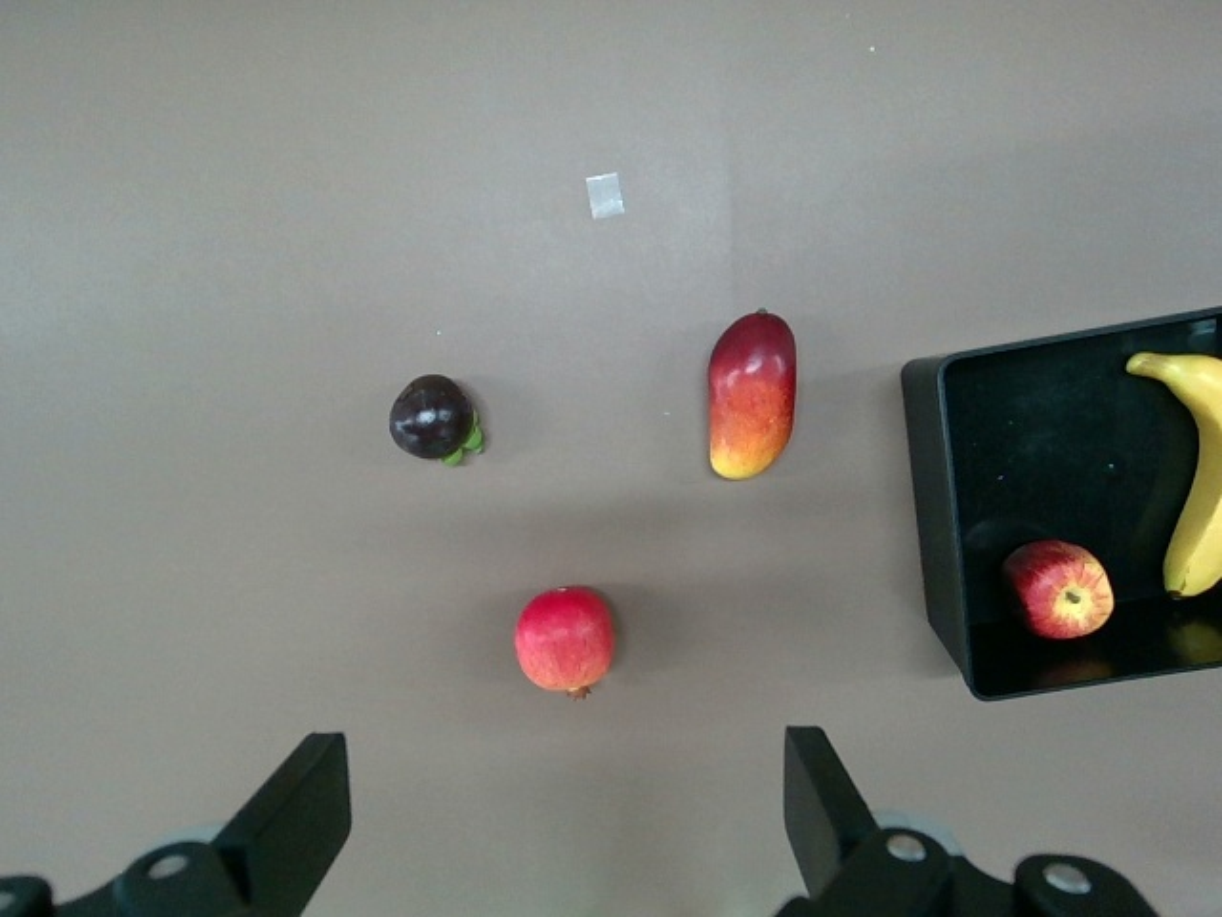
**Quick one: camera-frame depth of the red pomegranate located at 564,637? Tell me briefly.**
54.3 centimeters from the camera.

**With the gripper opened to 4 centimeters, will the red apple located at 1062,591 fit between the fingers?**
nope

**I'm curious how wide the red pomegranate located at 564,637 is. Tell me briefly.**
The red pomegranate located at 564,637: about 7.3 centimeters.

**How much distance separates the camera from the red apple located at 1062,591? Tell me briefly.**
Looks like 52.6 centimeters.

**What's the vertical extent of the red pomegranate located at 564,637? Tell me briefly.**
I'd say 6.8 centimeters.

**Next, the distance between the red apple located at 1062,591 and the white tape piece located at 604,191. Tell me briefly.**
It comes to 44.0 centimeters.

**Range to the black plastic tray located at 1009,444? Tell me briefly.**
About 57.0 centimeters.

